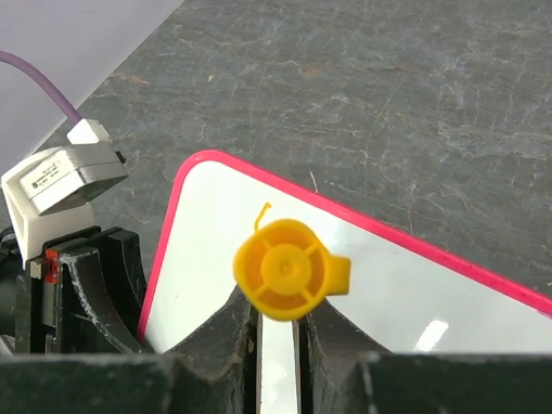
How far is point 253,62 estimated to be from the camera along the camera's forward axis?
20.90 inches

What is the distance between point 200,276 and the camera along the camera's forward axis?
0.238 m

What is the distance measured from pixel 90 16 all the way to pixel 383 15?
1.350 ft

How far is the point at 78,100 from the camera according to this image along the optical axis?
60.7cm

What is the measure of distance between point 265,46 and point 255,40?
1.9cm

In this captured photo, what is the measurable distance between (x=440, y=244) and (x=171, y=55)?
1.403 ft

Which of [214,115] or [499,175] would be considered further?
[214,115]

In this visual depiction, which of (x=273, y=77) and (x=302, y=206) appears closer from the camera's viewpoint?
(x=302, y=206)

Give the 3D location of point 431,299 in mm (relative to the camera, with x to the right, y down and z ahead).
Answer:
(66, 40, 178)

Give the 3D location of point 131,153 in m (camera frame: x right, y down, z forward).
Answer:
(-0.174, -0.064, 0.518)

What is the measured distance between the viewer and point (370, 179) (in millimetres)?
410

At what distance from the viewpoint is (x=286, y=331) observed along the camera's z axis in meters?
0.200

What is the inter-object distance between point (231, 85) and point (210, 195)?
1.070ft

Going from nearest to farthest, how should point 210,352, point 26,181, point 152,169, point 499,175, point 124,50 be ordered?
1. point 210,352
2. point 26,181
3. point 499,175
4. point 152,169
5. point 124,50

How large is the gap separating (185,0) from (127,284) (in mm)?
503

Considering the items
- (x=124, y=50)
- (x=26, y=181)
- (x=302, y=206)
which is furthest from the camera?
(x=124, y=50)

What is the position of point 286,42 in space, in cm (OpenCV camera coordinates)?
(1.4, -20.1, 53.0)

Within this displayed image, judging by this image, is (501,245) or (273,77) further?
(273,77)

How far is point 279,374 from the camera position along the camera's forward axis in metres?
0.204

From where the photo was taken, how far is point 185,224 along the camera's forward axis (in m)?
0.239

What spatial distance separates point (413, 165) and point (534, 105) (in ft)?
0.414

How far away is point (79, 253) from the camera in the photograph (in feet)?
0.787

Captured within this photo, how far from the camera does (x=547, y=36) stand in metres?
0.429
